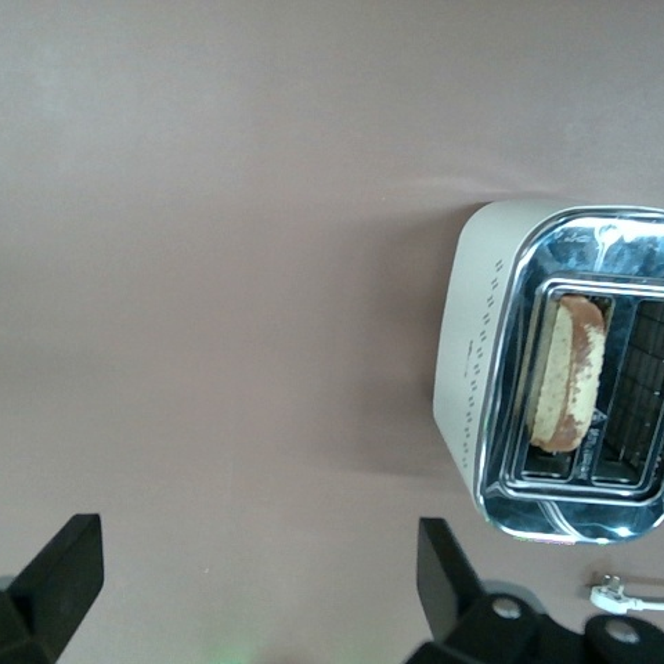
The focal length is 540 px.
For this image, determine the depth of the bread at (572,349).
about 33.2 centimeters

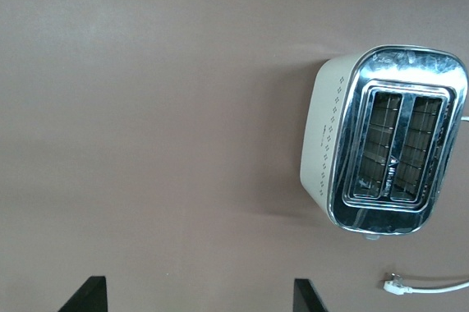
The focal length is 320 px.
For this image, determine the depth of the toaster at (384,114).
about 42.8 centimeters

